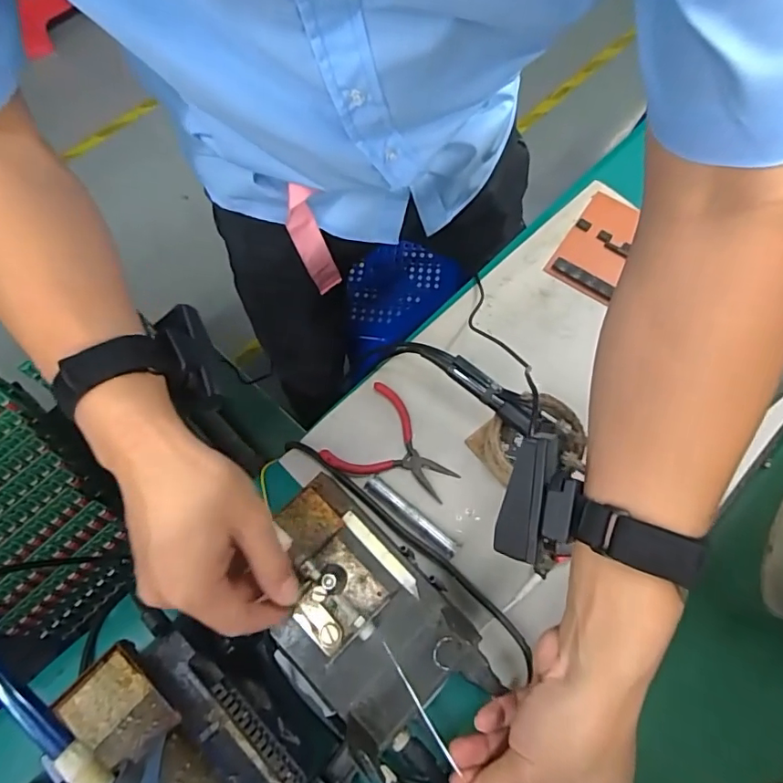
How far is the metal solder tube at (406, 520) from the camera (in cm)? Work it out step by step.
Edges: (366, 480), (455, 554)
Real size parallel to the image plane ≈ 10.6 cm
Apparent size = √((455 − 366)² + (554 − 480)²) = 116 px
Focal length ≈ 520 px
Distance from the camera = focal length × real size / apparent size = 520 × 10.6 / 116 = 47.5 cm
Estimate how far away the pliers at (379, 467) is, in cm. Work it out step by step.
Edges: (319, 450), (458, 477)
Real size parallel to the image plane ≈ 13.5 cm
Apparent size = √((458 − 319)² + (477 − 450)²) = 142 px
Distance from the camera = focal length × real size / apparent size = 520 × 13.5 / 142 = 49.4 cm
